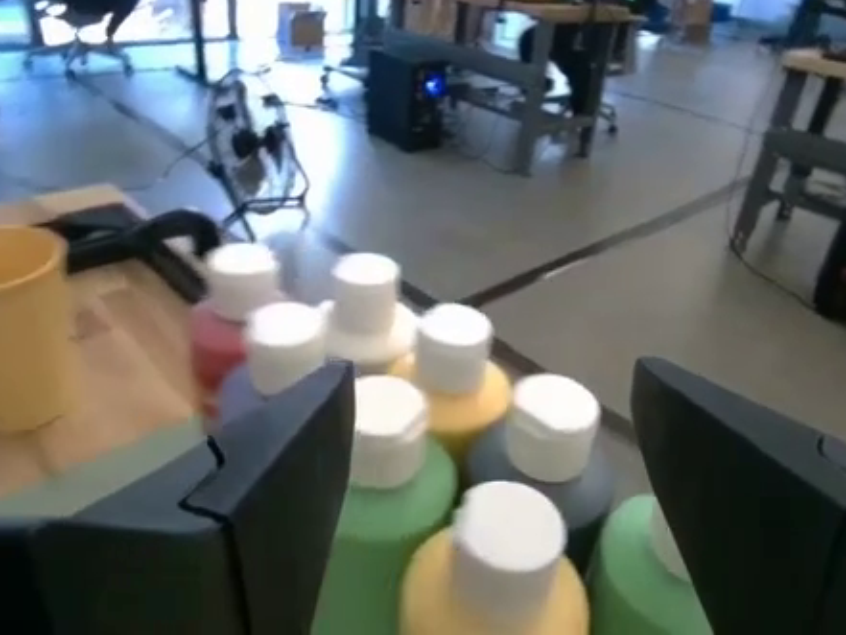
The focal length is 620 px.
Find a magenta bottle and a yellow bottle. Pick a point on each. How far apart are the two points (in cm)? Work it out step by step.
Magenta bottle: at (242, 263), depth ≈ 24.4 cm
Yellow bottle: at (449, 367), depth ≈ 21.2 cm
Offset across the image ≈ 8.9 cm
Depth offset = 24.4 - 21.2 = 3.2 cm
Straight-line distance = √(offset across the image² + depth offset²) = √(8.9² + 3.2²) = 9.5 cm
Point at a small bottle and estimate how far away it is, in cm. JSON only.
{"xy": [493, 580], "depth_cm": 14.5}
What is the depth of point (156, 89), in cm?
375.2
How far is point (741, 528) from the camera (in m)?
0.08
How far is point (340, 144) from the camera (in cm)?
336.7
